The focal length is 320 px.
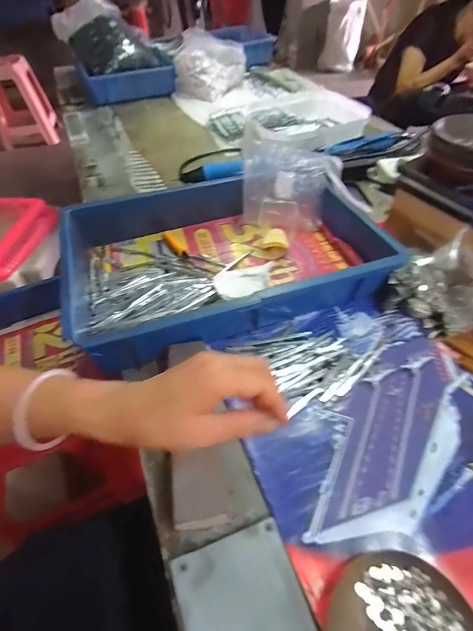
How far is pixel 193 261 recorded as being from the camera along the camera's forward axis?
51.9 centimetres

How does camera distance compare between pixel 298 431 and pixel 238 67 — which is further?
pixel 238 67

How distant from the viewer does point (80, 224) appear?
1.704ft

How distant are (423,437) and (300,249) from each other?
12.63 inches

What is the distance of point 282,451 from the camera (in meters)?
0.34

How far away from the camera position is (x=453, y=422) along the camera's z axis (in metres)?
0.35

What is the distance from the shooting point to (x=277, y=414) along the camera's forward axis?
0.803ft

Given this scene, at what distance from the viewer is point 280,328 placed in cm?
44.1

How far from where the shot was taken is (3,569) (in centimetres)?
39.0

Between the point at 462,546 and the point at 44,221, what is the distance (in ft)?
3.93

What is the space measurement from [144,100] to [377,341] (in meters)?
1.14

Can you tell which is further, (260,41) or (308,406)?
(260,41)

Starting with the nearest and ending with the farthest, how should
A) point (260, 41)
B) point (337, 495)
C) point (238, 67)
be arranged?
point (337, 495), point (238, 67), point (260, 41)

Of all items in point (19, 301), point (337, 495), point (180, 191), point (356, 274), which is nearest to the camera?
point (337, 495)

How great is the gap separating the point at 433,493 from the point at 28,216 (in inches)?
47.44

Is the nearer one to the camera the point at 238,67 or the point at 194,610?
the point at 194,610

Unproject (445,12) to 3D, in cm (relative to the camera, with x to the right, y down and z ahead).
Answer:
(101.5, -147.0, 156.5)

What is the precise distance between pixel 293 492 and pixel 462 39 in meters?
2.04

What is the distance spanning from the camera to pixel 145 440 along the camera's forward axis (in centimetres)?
22.5

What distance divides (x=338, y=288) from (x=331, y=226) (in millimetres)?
210

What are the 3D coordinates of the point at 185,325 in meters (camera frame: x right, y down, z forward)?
(-0.057, 0.011, 0.358)

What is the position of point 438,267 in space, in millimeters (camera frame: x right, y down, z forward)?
(270, -65, 431)

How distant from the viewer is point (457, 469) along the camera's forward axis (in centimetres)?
32.3
